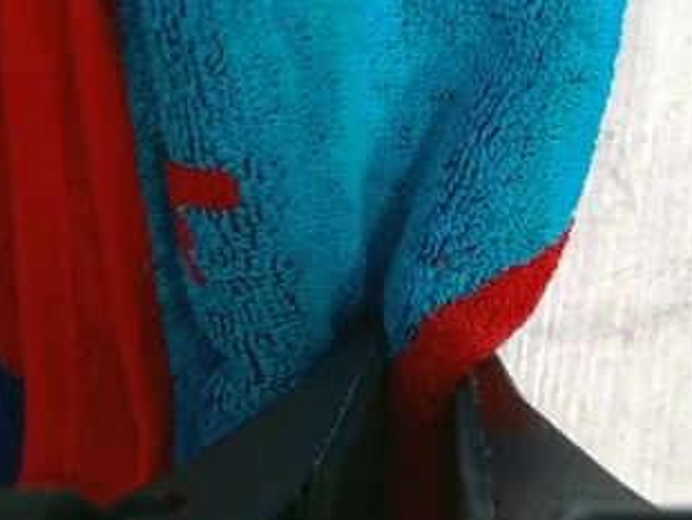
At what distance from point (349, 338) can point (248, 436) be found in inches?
1.44

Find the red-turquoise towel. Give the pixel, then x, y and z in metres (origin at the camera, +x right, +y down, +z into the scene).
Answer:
[367, 32], at (0.003, -0.030, 0.114)

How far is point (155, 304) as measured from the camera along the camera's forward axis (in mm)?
122

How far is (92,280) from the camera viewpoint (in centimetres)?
12.2

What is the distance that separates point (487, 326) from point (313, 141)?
0.116ft

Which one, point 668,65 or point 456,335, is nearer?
point 456,335

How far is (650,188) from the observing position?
0.193 meters

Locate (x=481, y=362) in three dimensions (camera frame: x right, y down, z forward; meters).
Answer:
(0.019, 0.014, 0.120)

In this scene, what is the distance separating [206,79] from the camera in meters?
0.109

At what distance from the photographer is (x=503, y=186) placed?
0.390 ft

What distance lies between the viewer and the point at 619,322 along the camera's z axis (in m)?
0.198

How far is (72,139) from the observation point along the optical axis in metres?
0.119

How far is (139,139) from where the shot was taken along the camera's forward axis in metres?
0.116

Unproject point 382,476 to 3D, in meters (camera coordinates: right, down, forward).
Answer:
(0.006, 0.031, 0.128)

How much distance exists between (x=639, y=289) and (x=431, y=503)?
0.095 m

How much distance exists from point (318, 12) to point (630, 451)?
0.148 m

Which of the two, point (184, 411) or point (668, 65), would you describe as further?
point (668, 65)
